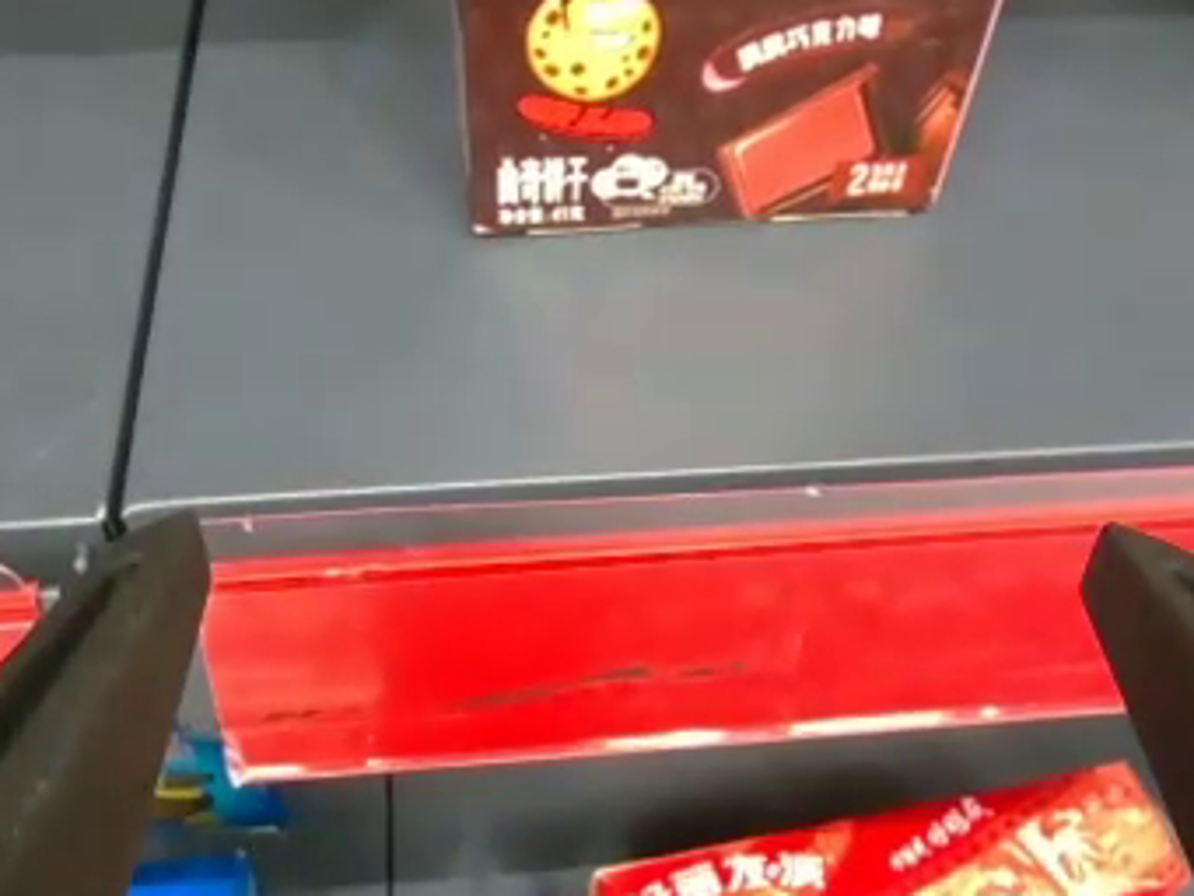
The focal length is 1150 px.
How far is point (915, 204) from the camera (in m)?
0.216
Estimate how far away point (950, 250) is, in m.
0.213
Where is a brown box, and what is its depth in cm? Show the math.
Location: (698, 89)
Opposite edges: (467, 98), (968, 98)
Apparent size = 968 - 467 = 501 px
Actual size ≈ 8.8 cm
Distance = focal length · actual size / apparent size = 1150 · 8.8 / 501 = 20.2 cm
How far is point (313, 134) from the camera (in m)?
0.227
